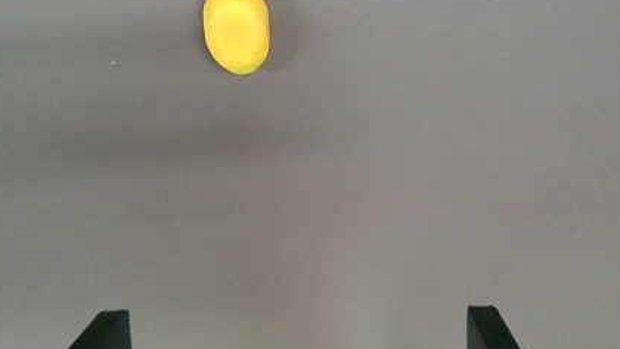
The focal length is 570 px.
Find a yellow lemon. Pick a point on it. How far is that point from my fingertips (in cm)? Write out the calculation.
Where the fingertips would meet: pixel (299, 318), depth ≈ 16.4 cm
Yellow lemon: pixel (236, 30), depth ≈ 51.2 cm
Ahead = object depth − fingertip depth = 51.2 − 16.4 = 34.8 cm
Right of the fingertips ≈ -7.9 cm
Down from the fingertips ≈ -13.1 cm
Total distance = √(ahead² + right² + down²) = √(34.8² + (-7.9)² + (-13.1)²) = 38.0 cm
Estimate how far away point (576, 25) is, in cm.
56.9
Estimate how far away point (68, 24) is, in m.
0.555
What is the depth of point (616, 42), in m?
0.575
